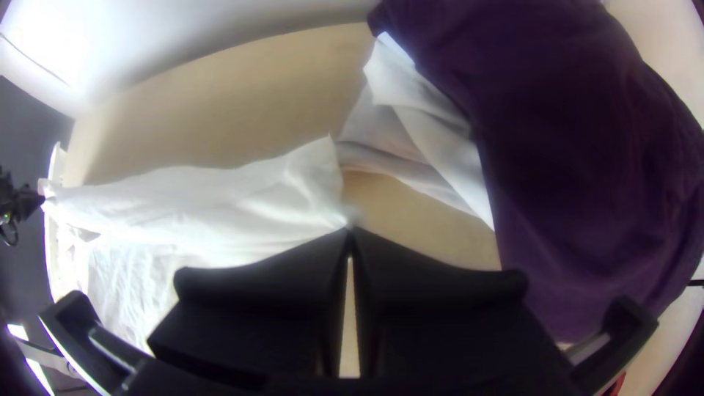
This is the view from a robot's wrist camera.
Between the spot at (462, 97) and the shirt near (221, 212), the one that lies farther from the camera is the shirt near (221, 212).
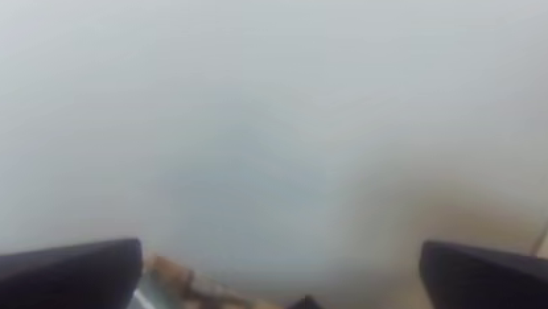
Between the spot at (536, 231) and the spot at (252, 85), the one that lies farther from the camera is the spot at (536, 231).
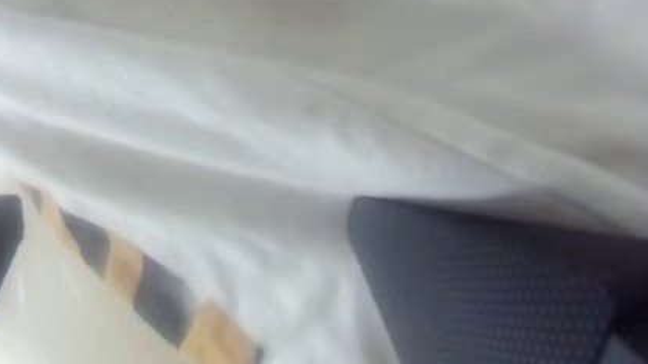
Between the spot at (493, 8) and the spot at (282, 307), the one that lies farther from the camera is the spot at (282, 307).
